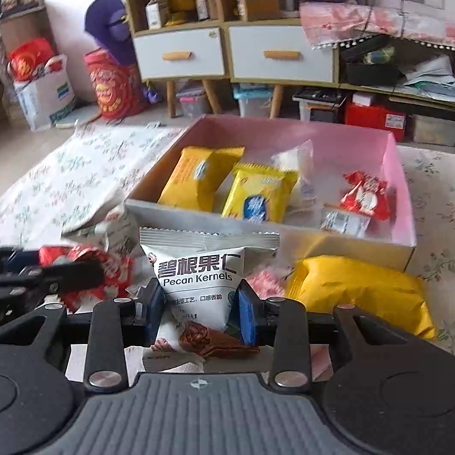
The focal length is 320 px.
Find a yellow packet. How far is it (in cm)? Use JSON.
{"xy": [202, 169], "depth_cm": 30.9}
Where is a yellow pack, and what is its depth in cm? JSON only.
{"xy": [323, 283], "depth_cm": 19.0}
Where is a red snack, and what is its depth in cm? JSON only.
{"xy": [366, 198], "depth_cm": 27.3}
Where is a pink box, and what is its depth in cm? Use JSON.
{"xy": [342, 148], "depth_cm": 36.4}
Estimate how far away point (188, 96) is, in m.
1.282
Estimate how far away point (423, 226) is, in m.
0.267
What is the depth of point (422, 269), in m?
0.229
